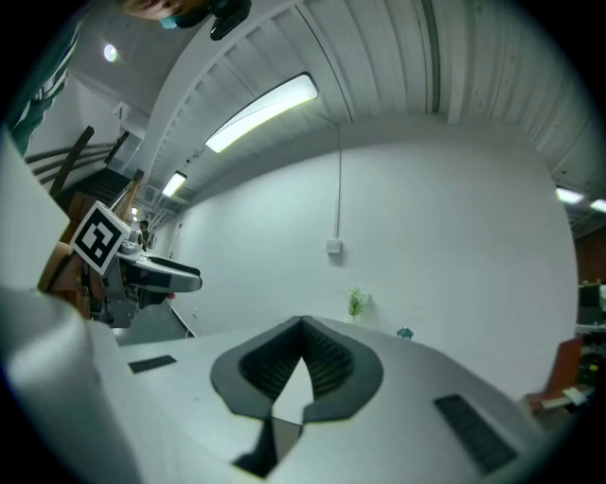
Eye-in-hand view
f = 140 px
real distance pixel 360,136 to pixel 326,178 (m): 0.52
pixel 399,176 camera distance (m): 0.79
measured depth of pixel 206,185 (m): 2.48
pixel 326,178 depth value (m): 1.06
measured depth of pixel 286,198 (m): 1.21
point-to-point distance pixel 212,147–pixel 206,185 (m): 1.71
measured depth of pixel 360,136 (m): 1.02
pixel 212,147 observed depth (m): 1.16
